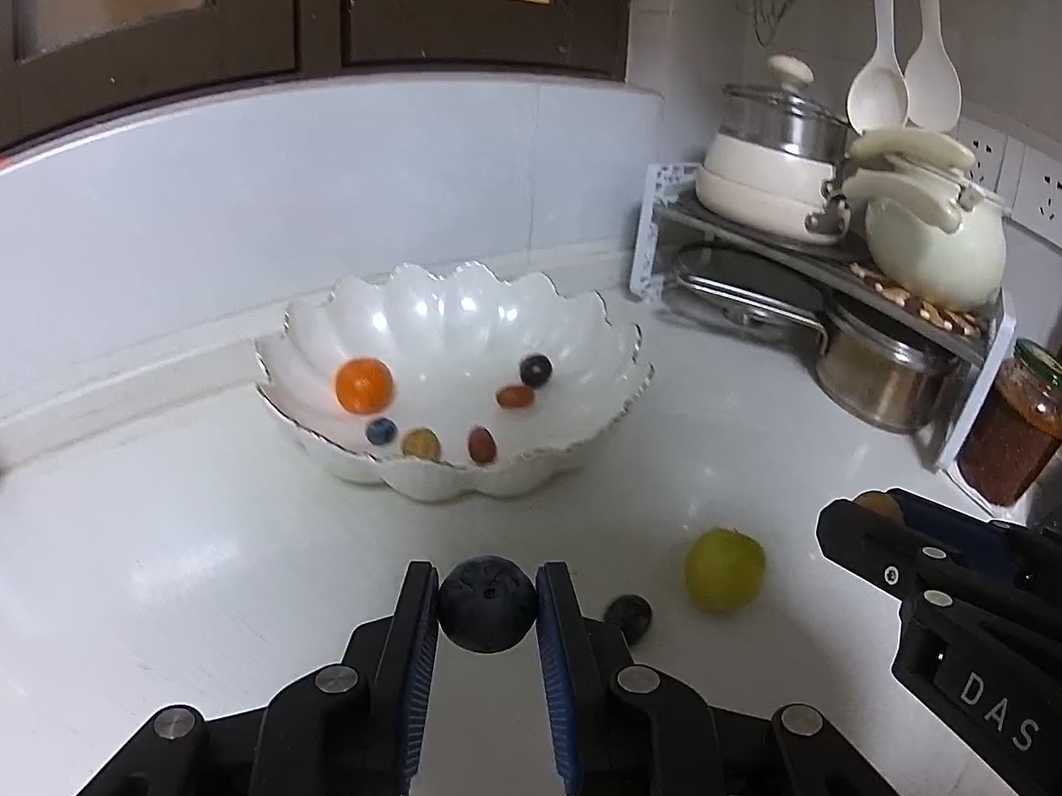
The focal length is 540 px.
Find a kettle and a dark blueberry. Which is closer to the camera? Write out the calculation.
Kettle: pixel (934, 239), depth ~ 32.6 cm
Dark blueberry: pixel (486, 606), depth ~ 11.0 cm
Compare the depths: 11.0 < 32.6
Closer: dark blueberry
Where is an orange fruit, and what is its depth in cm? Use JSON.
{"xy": [365, 384], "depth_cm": 39.7}
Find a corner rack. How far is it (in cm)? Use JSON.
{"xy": [828, 256], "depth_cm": 42.2}
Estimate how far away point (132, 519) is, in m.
0.326
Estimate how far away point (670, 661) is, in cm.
26.3
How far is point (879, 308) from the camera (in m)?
0.375
